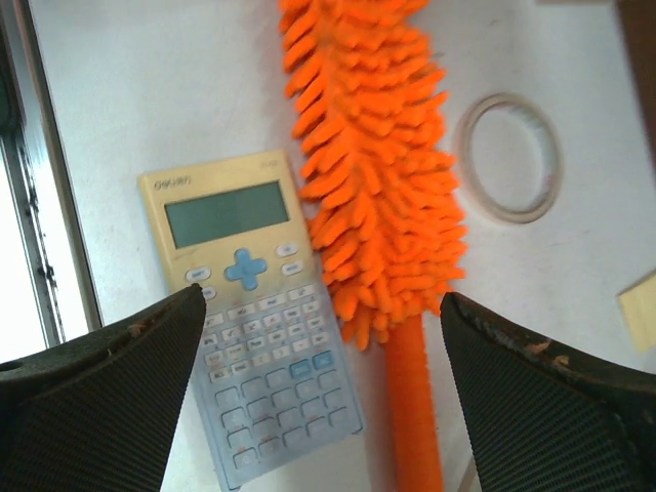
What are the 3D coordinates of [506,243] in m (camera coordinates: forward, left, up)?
(0.287, -0.127, 0.005)

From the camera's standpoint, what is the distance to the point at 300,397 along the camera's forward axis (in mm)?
209

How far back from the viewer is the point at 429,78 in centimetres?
22.9

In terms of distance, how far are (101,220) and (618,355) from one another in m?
0.373

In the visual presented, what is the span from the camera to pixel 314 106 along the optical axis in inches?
8.77

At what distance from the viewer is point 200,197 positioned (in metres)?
0.204

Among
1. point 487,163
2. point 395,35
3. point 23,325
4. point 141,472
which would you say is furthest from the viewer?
point 487,163

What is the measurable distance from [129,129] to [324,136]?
0.101 metres

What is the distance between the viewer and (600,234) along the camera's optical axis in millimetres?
320

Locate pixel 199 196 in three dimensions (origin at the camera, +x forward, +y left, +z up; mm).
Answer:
(203, 64, 27)

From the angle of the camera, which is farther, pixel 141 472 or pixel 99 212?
pixel 99 212

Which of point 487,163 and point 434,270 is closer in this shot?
point 434,270

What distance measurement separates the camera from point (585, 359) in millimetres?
76

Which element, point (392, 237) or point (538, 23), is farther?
point (538, 23)

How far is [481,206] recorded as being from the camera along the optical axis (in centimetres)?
28.1

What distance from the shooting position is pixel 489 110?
0.956ft

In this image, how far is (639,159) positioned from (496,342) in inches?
13.80

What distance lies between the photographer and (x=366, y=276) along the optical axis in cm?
20.8

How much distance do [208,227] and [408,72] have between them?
5.31 inches

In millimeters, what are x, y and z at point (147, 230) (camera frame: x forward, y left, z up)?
(207, 92, 10)

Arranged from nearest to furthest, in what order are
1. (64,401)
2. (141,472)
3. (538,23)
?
(64,401) < (141,472) < (538,23)

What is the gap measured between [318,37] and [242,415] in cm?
20.2

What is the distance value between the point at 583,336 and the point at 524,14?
0.251 meters
